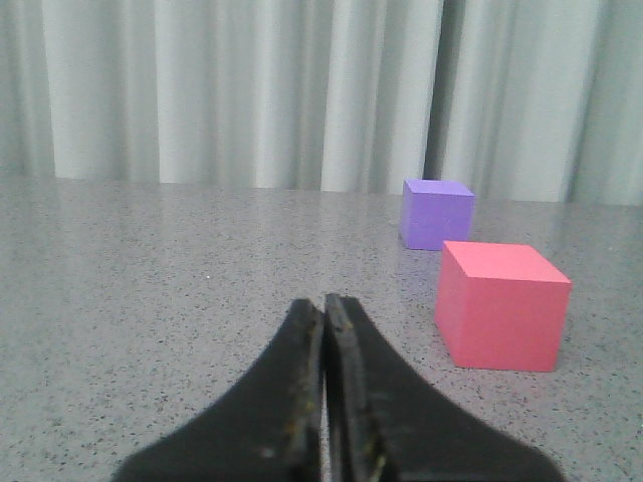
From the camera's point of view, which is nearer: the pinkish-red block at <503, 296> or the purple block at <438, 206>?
the pinkish-red block
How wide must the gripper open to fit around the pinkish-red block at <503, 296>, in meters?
0.082 meters
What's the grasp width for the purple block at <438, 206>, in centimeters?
6.8 centimeters
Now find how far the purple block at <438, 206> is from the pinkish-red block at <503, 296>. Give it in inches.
8.1 inches
